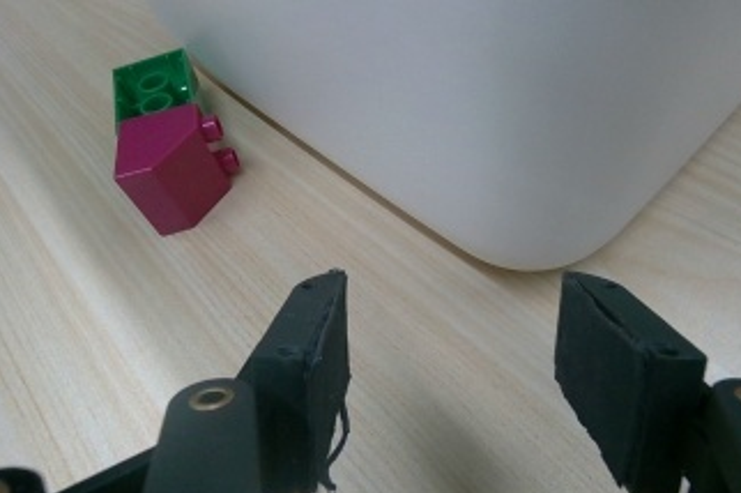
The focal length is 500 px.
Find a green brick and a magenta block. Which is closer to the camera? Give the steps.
Green brick: at (155, 84), depth ≈ 21.4 cm
Magenta block: at (173, 171), depth ≈ 17.4 cm
Depths: 17.4 < 21.4
Closer to the camera: magenta block
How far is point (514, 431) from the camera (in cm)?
13.8
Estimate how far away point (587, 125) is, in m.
0.103
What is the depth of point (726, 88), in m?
0.140
